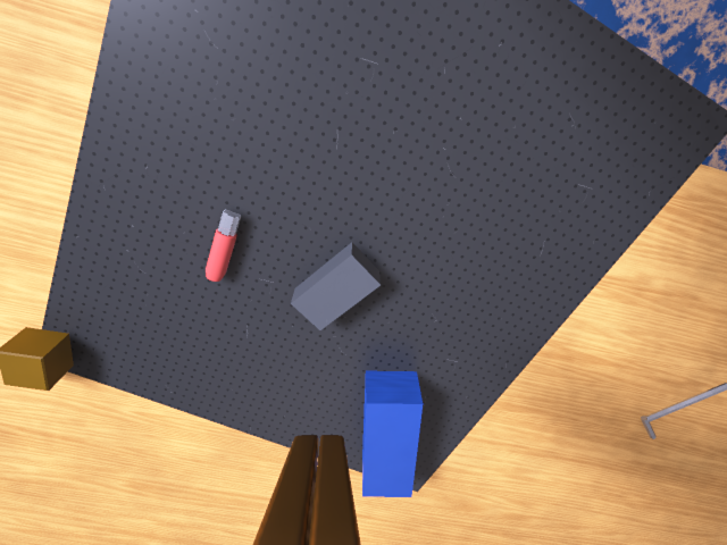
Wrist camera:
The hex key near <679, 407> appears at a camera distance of fifteen inches.
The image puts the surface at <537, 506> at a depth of eighteen inches.
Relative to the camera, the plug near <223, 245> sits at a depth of eleven inches.
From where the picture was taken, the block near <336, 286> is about twelve inches away.
